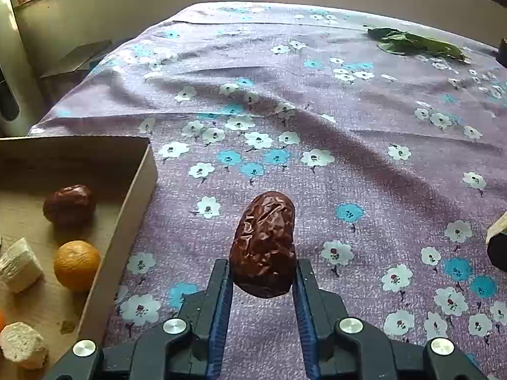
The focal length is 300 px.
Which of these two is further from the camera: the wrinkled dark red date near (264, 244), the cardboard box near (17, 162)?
cardboard box

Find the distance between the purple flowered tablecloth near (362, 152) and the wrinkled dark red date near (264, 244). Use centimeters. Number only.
17

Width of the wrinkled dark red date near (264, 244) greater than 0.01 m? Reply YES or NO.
YES

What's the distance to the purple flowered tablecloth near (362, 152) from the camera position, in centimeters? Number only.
25

